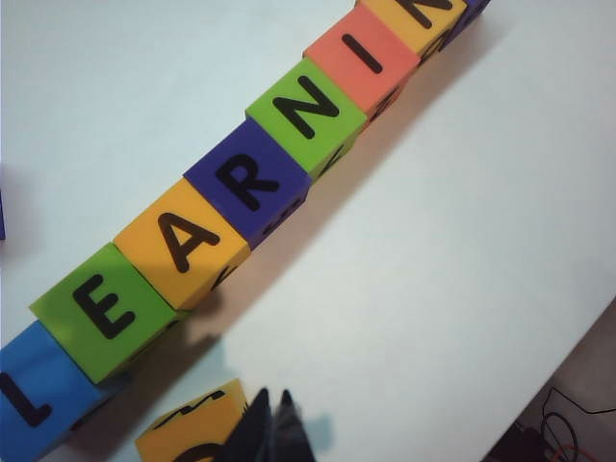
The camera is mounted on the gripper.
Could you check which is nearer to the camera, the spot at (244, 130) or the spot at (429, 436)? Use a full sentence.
Of the spot at (429, 436) and the spot at (244, 130), the one nearer the lens is the spot at (244, 130).
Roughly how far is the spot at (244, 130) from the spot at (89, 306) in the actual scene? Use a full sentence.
Going straight from the spot at (244, 130) to the spot at (89, 306) covers 11.0 centimeters.
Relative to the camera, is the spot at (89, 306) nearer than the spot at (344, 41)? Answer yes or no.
yes
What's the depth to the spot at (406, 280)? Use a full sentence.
The spot at (406, 280) lies at roughly 29.0 centimeters from the camera.
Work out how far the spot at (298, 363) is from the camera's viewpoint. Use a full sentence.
The spot at (298, 363) lies at roughly 27.3 centimeters from the camera.
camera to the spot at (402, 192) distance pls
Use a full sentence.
The estimated depth of the spot at (402, 192) from the camera is 30.0 centimeters.
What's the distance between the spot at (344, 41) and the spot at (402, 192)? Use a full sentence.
The direct distance between the spot at (344, 41) and the spot at (402, 192) works out to 10.8 centimeters.
